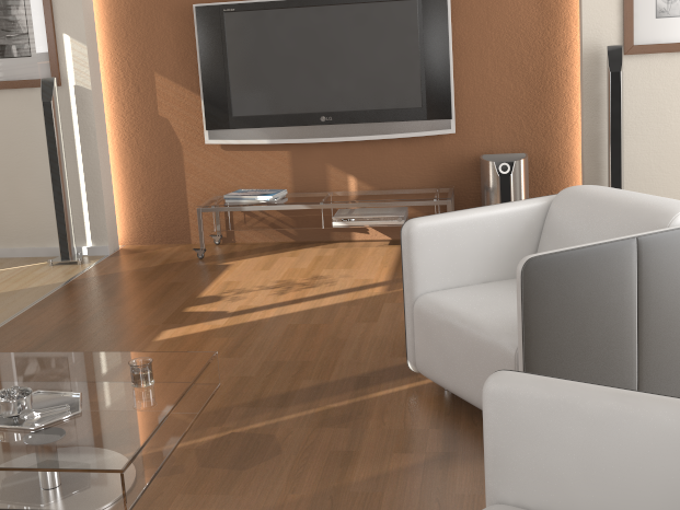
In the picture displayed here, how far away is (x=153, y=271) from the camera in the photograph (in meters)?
5.79

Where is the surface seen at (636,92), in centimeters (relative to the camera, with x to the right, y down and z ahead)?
(170, -93, 555)

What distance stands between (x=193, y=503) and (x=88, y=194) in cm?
363

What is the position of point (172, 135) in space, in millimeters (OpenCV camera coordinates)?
(-1095, -784, 6299)

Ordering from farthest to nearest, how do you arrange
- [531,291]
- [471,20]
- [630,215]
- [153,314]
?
[471,20] > [153,314] > [630,215] > [531,291]

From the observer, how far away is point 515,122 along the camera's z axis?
595 cm

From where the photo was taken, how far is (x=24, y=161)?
6.23 metres

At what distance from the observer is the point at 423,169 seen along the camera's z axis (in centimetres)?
610

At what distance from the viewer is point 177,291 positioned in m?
5.33

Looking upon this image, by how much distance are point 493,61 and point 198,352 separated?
3222 mm

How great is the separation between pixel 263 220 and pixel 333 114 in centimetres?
81

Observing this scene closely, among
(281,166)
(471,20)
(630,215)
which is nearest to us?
(630,215)

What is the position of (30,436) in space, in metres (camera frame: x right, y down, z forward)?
(-0.89, 0.52, 2.80)

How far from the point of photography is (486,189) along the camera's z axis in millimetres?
5796

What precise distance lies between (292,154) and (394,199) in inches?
33.3

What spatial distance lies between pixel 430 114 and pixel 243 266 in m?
1.47

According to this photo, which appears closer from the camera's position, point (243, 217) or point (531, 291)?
point (531, 291)

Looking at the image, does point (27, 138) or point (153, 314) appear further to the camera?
point (27, 138)

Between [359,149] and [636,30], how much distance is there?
5.90 ft

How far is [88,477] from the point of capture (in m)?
2.80

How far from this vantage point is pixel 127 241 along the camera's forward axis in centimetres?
653

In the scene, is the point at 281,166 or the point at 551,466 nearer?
the point at 551,466

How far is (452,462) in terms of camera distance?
3155 millimetres
